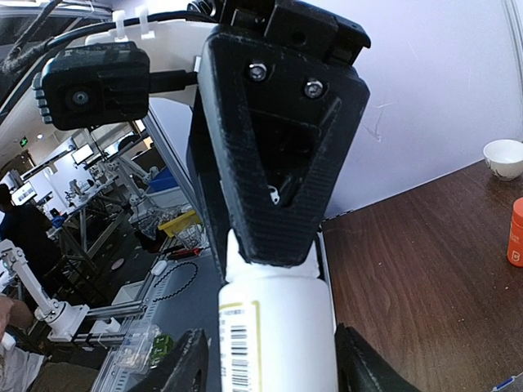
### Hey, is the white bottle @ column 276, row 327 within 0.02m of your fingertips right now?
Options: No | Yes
No

